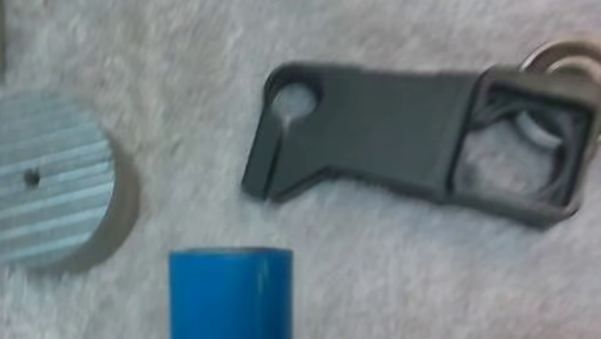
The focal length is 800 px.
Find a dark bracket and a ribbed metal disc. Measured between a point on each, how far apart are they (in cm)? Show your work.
Dark bracket: at (392, 131), depth ≈ 22.7 cm
Ribbed metal disc: at (42, 197), depth ≈ 22.6 cm
Offset in the image plane ≈ 10.0 cm
Depth offset = 22.7 - 22.6 = 0.1 cm
Total distance = √(offset in the image plane² + depth offset²) = √(10.0² + 0.1²) = 10.0 cm
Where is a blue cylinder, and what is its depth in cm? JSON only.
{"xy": [229, 296], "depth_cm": 9.2}
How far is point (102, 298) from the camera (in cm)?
25.0
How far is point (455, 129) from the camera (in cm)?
22.3
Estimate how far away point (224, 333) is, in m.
0.092
